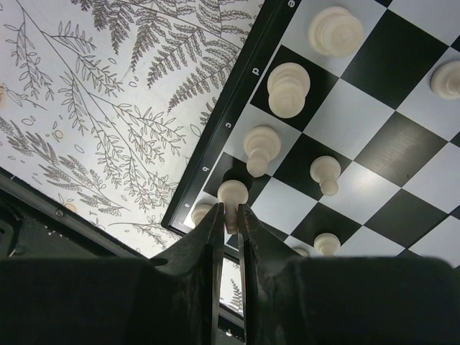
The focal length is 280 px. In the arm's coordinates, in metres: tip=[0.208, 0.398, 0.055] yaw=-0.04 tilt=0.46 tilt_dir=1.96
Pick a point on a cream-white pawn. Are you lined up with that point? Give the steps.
Cream-white pawn: pixel (262, 141)
Going straight down, the gripper lands at: (230, 208)
Error right in the image ≈ 0.015 m
Error up in the image ≈ 0.036 m
Image right, in the arm's axes = (cos(yaw), sin(yaw)) = (cos(-0.04), sin(-0.04)) = (0.999, -0.040)
Image up, in the arm's axes = (-sin(yaw), cos(yaw)) = (0.040, 0.999)
Move = error right × image right + error up × image up = 0.015 × (0.999, -0.040) + 0.036 × (0.040, 0.999) = (0.016, 0.035) m
Goal = tip + move = (0.208, 0.398) + (0.016, 0.035) = (0.224, 0.433) m
Length of the move = √(0.016² + 0.035²) = 0.038 m
Lined up (within 0.02 m)? 0.038 ≥ 0.02, so no
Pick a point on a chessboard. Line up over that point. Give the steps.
Chessboard: pixel (372, 115)
Going straight down, the gripper lands at: (230, 208)
Error right in the image ≈ 0.067 m
Error up in the image ≈ 0.050 m
Image right, in the arm's axes = (cos(yaw), sin(yaw)) = (cos(-0.04), sin(-0.04)) = (0.999, -0.040)
Image up, in the arm's axes = (-sin(yaw), cos(yaw)) = (0.040, 0.999)
Move = error right × image right + error up × image up = 0.067 × (0.999, -0.040) + 0.050 × (0.040, 0.999) = (0.069, 0.047) m
Goal = tip + move = (0.208, 0.398) + (0.069, 0.047) = (0.277, 0.445) m
Length of the move = √(0.069² + 0.047²) = 0.083 m
Lined up already (within 0.02 m)? 0.083 ≥ 0.02, so no
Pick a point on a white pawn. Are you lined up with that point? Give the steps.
White pawn: pixel (325, 169)
Going straight down, the gripper lands at: (230, 208)
Error right in the image ≈ 0.047 m
Error up in the image ≈ 0.021 m
Image right, in the arm's axes = (cos(yaw), sin(yaw)) = (cos(-0.04), sin(-0.04)) = (0.999, -0.040)
Image up, in the arm's axes = (-sin(yaw), cos(yaw)) = (0.040, 0.999)
Move = error right × image right + error up × image up = 0.047 × (0.999, -0.040) + 0.021 × (0.040, 0.999) = (0.048, 0.019) m
Goal = tip + move = (0.208, 0.398) + (0.048, 0.019) = (0.256, 0.417) m
Length of the move = √(0.048² + 0.019²) = 0.052 m
Lined up (within 0.02 m)? 0.052 ≥ 0.02, so no
